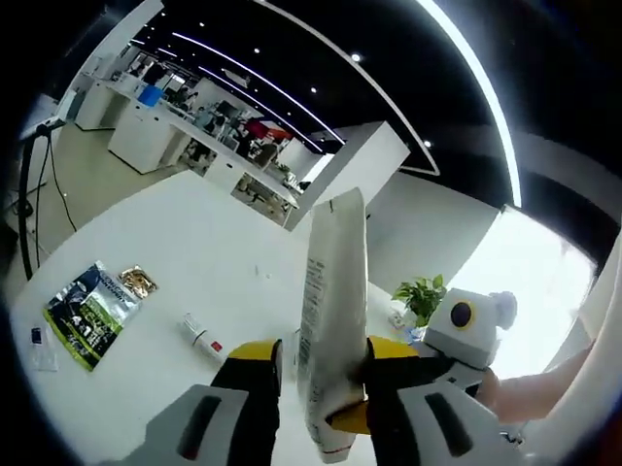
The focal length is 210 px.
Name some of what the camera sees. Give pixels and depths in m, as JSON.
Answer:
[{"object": "white tube", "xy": [332, 320], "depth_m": 0.093}, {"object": "white table", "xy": [195, 252], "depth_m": 0.433}]

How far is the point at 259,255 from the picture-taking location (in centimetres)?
67.3

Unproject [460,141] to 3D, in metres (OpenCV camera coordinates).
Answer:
(1.783, -1.334, 1.917)

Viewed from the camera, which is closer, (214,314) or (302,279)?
(214,314)

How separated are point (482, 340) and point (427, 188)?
3.583m

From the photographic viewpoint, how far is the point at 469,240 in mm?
2192

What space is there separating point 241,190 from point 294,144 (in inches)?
99.72

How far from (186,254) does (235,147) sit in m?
3.861

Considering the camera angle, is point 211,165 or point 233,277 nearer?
point 233,277

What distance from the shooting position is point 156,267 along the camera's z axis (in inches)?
11.86

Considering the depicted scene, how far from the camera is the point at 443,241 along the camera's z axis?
8.160 feet

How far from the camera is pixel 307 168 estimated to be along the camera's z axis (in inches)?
214.54

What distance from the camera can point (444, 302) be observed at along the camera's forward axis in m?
0.161

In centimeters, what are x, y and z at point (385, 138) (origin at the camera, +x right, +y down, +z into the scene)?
(94.9, -157.0, 260.2)

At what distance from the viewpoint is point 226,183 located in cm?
208.2

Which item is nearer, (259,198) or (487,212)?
(487,212)

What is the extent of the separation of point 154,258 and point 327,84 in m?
3.852

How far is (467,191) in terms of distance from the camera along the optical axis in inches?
99.16
